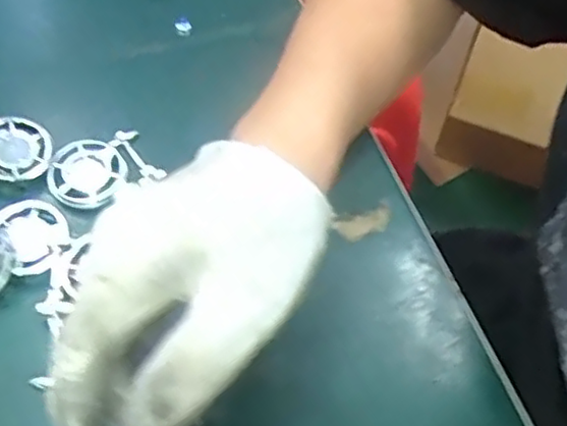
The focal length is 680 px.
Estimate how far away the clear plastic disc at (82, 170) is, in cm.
35.6
